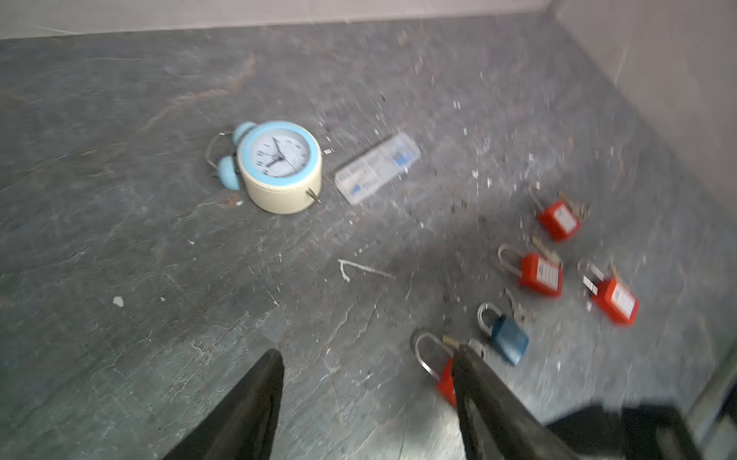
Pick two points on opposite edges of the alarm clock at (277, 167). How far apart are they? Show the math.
Real size ≈ 10.4 cm
Opposite edges: (215, 167), (321, 167)
Size in the image = 321 − 215 = 106 px
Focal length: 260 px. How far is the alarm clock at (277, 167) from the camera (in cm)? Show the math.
Distance = focal length × real size / size in the image = 260 × 10.4 / 106 = 25.5 cm
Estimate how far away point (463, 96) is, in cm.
45.3
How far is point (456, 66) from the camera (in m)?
0.481
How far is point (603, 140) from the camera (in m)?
0.507
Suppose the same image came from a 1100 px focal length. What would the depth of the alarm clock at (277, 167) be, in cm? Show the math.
Distance = focal length × real size / size in the image = 1100 × 10.4 / 106 = 107.9 cm
